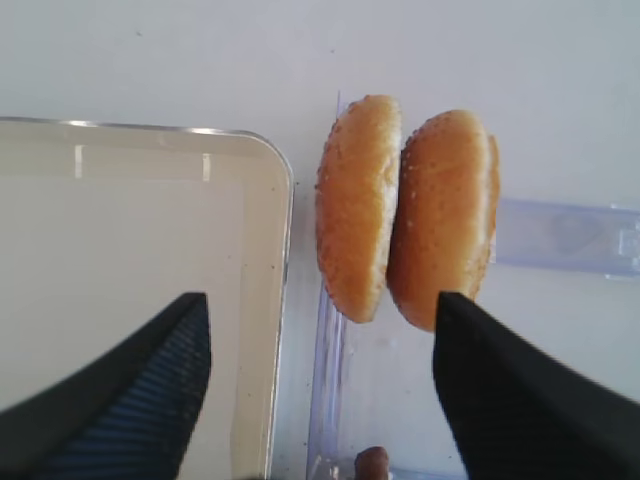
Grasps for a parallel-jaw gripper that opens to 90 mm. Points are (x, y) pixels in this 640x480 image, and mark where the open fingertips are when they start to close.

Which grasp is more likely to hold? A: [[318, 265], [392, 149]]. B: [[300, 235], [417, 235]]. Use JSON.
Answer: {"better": "B", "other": "too_narrow"}

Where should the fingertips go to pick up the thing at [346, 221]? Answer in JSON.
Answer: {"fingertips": [[287, 205], [425, 210]]}

